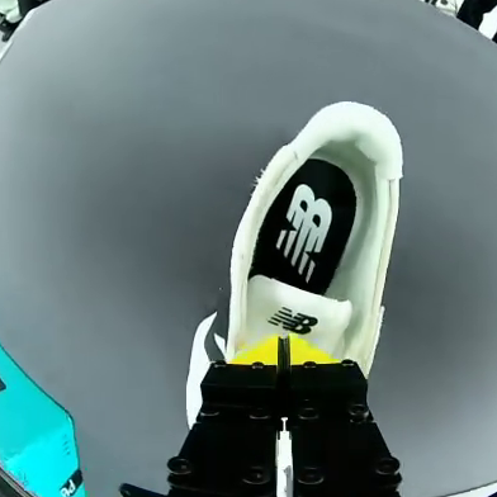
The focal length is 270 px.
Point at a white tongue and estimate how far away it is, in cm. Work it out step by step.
Location: (280, 308)
Opposite edges: (247, 310), (349, 322)
Apparent span = √((349 - 247)² + (322 - 310)²) = 103 px
Physical span ≈ 4.9 cm
Distance = focal length × physical span / apparent span = 270 × 4.9 / 103 = 12.8 cm
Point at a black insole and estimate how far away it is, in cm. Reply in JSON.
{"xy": [306, 230], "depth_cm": 17.1}
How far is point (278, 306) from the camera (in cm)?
12.2
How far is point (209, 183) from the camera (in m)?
0.219
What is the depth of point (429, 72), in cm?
22.6
